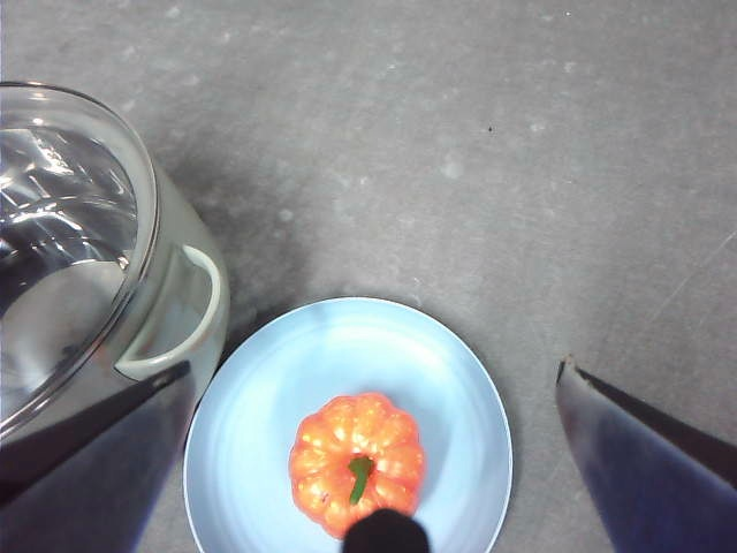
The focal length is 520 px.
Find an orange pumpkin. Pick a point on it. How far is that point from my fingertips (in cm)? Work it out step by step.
Where the fingertips would meet: pixel (377, 375), depth ≈ 13.4 cm
Orange pumpkin: pixel (357, 460), depth ≈ 28.1 cm
Forward = object depth - fingertip depth = 28.1 - 13.4 = 14.7 cm
Right of the fingertips ≈ -1.1 cm
Down from the fingertips ≈ 7.4 cm
Distance = √(forward² + right² + down²) = √(14.7² + (-1.1)² + 7.4²) = 16.5 cm
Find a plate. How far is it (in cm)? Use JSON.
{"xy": [347, 346], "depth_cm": 36.9}
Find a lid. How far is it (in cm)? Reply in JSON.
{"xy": [77, 184], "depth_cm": 35.0}
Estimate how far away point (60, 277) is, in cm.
40.7
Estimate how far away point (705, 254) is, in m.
0.39
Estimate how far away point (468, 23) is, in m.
0.53
